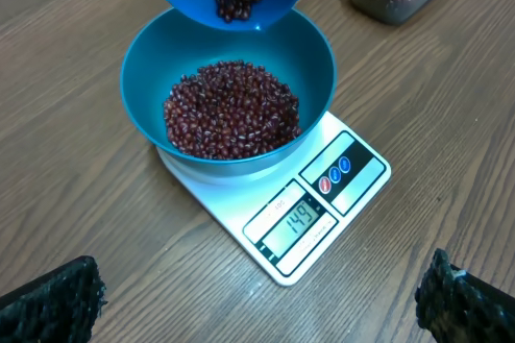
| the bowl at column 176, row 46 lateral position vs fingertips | Left by 84 millimeters |
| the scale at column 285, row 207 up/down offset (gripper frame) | Down by 100 millimeters |
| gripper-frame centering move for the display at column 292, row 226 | Right by 22 millimeters, down by 111 millimeters |
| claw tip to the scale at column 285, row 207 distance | 204 millimeters |
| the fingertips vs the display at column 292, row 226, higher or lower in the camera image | Lower |
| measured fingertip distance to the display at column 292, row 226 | 201 millimeters |
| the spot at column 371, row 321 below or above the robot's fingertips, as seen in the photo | Below |
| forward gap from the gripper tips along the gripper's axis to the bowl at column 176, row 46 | 254 millimeters |
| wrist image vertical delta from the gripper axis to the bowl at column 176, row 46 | Up by 26 millimeters |
